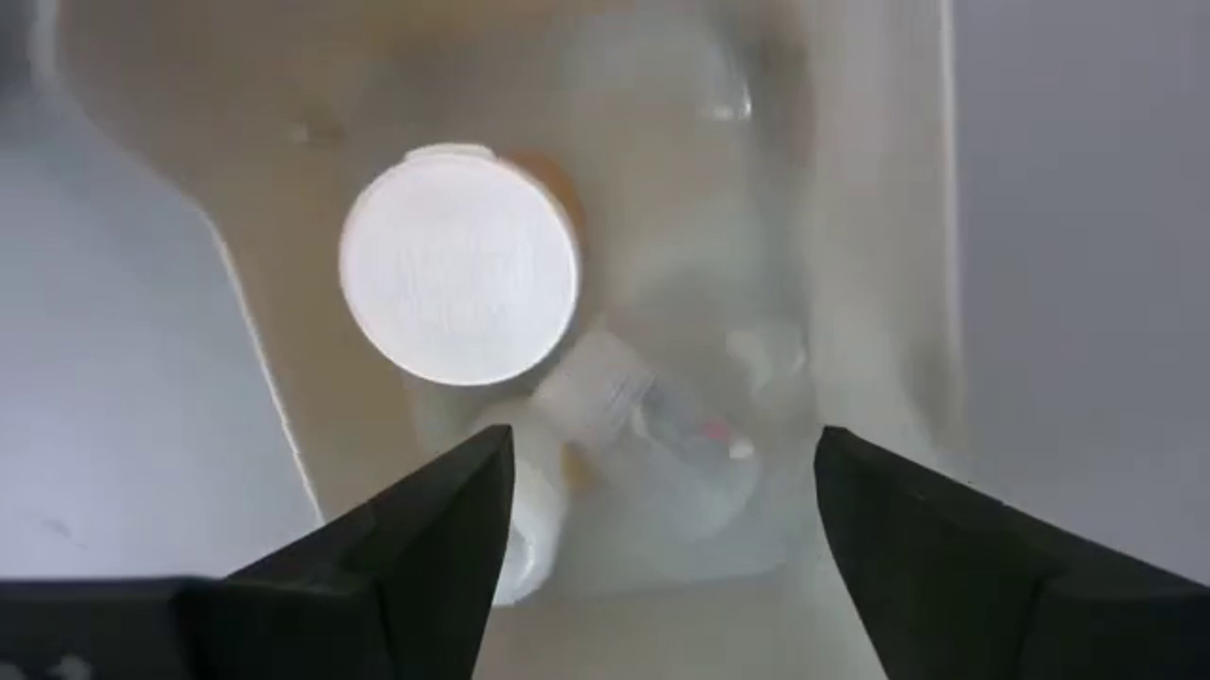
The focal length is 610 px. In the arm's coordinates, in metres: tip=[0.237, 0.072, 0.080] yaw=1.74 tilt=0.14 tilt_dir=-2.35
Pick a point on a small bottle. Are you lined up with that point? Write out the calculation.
Small bottle: pixel (634, 408)
Going straight down, the gripper lands at: (667, 344)
Error right in the image ≈ -0.010 m
Error up in the image ≈ -0.022 m
Image right, in the arm's axes = (cos(yaw), sin(yaw)) = (cos(1.74), sin(1.74)) = (-0.168, 0.986)
Image up, in the arm's axes = (-sin(yaw), cos(yaw)) = (-0.986, -0.168)
Move = error right · image right + error up · image up = -0.010 · (-0.168, 0.986) + (-0.022) · (-0.986, -0.168) = (0.023, -0.006) m
Goal = tip + move = (0.237, 0.072) + (0.023, -0.006) = (0.260, 0.066) m
Length of the move = √(0.023² + (-0.006)²) = 0.024 m
Lined up (within 0.02 m)? 0.024 ≥ 0.02, so no
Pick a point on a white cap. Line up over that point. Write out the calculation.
White cap: pixel (460, 265)
Going straight down, the gripper lands at: (667, 344)
Error right in the image ≈ -0.041 m
Error up in the image ≈ 0.031 m
Image right, in the arm's axes = (cos(yaw), sin(yaw)) = (cos(1.74), sin(1.74)) = (-0.168, 0.986)
Image up, in the arm's axes = (-sin(yaw), cos(yaw)) = (-0.986, -0.168)
Move = error right · image right + error up · image up = -0.041 · (-0.168, 0.986) + 0.031 · (-0.986, -0.168) = (-0.024, -0.046) m
Goal = tip + move = (0.237, 0.072) + (-0.024, -0.046) = (0.213, 0.026) m
Length of the move = √((-0.024)² + (-0.046)²) = 0.052 m
Lined up before the move (within 0.02 m)? 0.052 ≥ 0.02, so no
